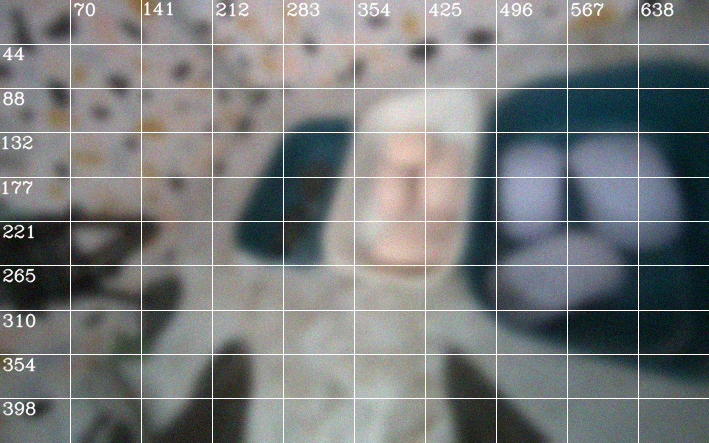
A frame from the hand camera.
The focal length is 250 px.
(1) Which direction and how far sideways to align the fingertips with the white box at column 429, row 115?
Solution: Right 11.2 centimeters
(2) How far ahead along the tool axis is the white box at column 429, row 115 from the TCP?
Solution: Approximately 31.5 centimeters
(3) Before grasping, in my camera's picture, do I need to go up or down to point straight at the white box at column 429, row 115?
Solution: Up
